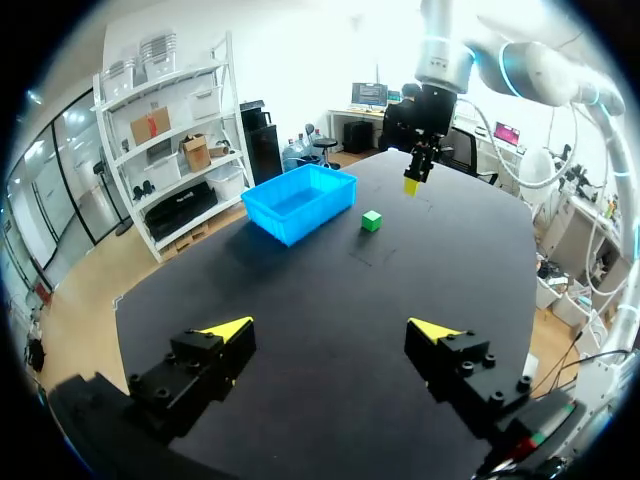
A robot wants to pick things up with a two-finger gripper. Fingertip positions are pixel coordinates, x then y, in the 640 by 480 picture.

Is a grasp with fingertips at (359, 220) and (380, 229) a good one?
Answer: Yes

